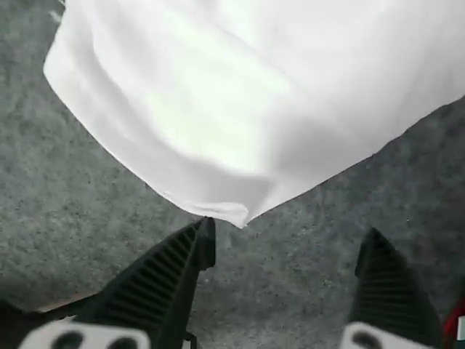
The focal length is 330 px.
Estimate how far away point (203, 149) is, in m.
0.163
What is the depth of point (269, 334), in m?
0.225
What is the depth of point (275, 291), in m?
0.207
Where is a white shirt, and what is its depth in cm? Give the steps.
Pixel: (232, 110)
Edges: (73, 114), (429, 114)
Size in pixels = 429 - 73 = 356 px
Physical size ≈ 16.7 cm
Depth = focal length · physical size / size in pixels = 330 · 16.7 / 356 = 15.5 cm
